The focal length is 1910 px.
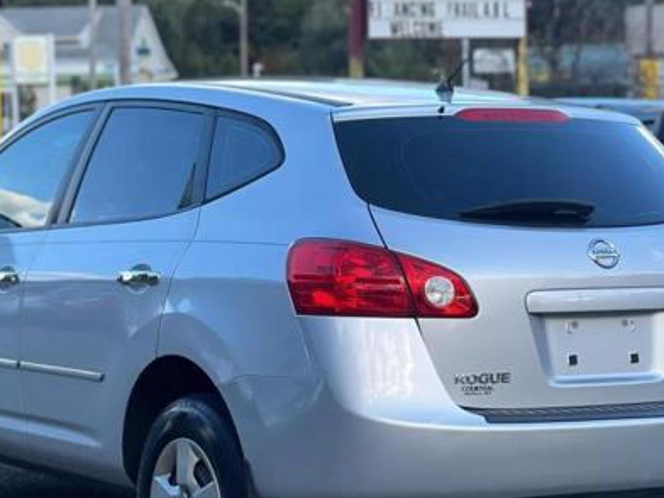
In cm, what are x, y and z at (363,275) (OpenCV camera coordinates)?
(9, 7, 545)

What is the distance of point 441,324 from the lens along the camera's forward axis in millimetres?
5464

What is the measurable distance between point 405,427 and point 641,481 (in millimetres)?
791

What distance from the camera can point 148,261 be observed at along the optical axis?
6.27 metres

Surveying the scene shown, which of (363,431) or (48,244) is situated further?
(48,244)

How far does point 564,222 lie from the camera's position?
5.83m

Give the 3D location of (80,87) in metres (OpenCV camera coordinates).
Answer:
(-10.47, -6.73, 79.84)

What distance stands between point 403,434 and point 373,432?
9cm

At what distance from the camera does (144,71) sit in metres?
76.8

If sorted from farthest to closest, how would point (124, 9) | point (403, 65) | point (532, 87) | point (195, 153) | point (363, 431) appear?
point (403, 65), point (532, 87), point (124, 9), point (195, 153), point (363, 431)

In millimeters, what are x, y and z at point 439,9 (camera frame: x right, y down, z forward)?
(1709, -3806, 30567)

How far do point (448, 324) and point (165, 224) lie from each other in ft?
4.12

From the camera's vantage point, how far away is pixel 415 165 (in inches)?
229

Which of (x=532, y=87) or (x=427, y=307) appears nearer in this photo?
(x=427, y=307)

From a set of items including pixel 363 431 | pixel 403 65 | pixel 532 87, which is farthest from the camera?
pixel 403 65

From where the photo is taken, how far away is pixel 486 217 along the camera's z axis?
18.8 feet

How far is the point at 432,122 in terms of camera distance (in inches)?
235

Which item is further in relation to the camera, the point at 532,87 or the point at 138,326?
the point at 532,87

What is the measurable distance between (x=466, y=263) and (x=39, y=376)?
1.96m

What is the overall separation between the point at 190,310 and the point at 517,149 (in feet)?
3.72

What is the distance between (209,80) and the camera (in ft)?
23.3

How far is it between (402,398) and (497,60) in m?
29.9

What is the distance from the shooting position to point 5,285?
7.06 m
